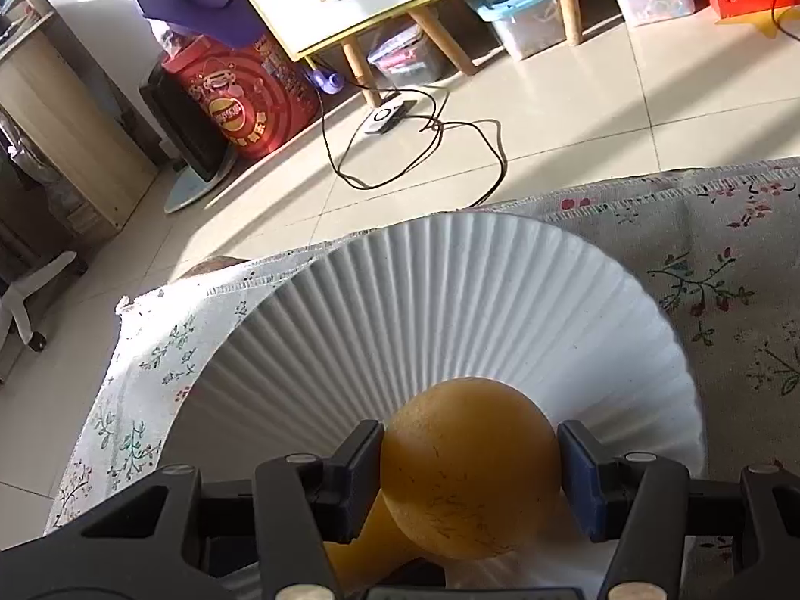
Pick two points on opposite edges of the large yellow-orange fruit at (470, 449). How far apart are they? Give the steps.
True size ≈ 4.4 cm
Opposite edges: (470, 377), (470, 559)
Apparent size = 559 − 377 = 182 px
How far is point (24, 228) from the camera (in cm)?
146.0
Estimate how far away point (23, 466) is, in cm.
100.2
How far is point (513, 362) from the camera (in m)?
0.194
